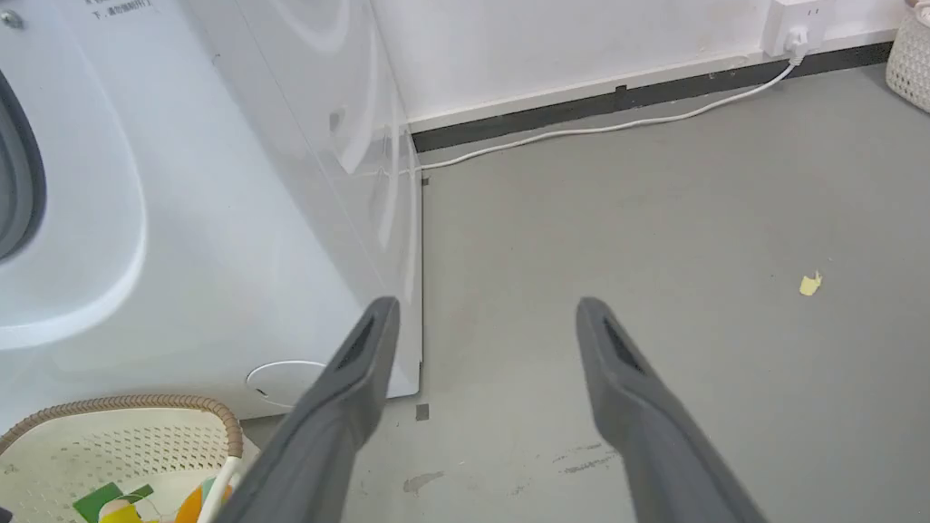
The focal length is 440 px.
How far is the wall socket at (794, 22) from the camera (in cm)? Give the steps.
Actual size ≈ 10.6 cm
Edges: (767, 22), (830, 22)
Size in the image = 830 − 767 = 63 px
Depth = focal length × actual size / size in the image = 440 × 10.6 / 63 = 74.0 cm
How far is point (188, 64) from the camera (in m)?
0.236
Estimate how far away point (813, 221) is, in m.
0.623
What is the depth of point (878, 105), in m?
0.747
